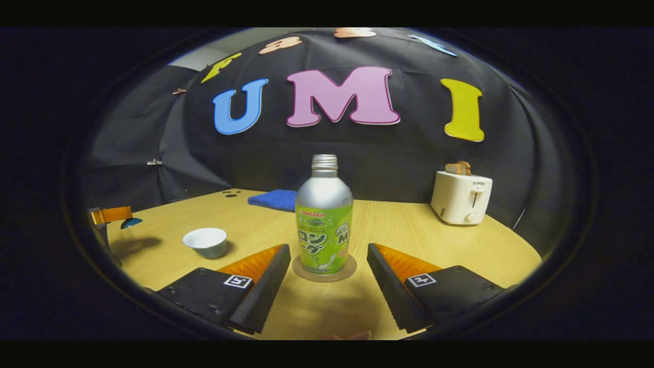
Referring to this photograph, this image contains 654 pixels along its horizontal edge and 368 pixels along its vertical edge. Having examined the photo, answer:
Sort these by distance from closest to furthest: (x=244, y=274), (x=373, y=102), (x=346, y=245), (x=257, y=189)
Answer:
(x=244, y=274)
(x=346, y=245)
(x=373, y=102)
(x=257, y=189)

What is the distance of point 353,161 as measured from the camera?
0.485 meters

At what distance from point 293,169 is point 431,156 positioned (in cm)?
49.6

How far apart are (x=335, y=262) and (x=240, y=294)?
5.77 inches

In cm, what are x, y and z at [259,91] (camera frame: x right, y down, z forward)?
(-24.3, -42.7, 37.6)

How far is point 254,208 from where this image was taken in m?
0.442

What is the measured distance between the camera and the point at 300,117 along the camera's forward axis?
0.431 meters

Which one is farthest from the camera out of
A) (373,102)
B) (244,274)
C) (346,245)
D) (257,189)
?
(257,189)

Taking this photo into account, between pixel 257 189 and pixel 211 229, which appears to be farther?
pixel 257 189

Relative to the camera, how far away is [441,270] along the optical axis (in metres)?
0.068

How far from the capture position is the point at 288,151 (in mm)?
499

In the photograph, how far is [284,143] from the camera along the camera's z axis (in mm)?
485

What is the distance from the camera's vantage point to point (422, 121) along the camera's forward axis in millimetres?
367

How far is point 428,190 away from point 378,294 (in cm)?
47.7

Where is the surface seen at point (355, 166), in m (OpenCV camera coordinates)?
(0.091, -0.109, 0.492)

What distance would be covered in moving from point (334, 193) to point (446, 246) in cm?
27.4

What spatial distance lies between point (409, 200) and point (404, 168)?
0.133 meters

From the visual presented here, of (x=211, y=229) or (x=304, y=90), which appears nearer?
(x=211, y=229)

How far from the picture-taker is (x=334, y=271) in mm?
188

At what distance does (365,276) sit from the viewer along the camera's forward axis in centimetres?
18.4

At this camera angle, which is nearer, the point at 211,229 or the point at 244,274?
the point at 244,274

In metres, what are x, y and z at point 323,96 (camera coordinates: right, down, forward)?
(-0.013, -0.358, 0.386)

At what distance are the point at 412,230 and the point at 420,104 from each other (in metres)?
0.453
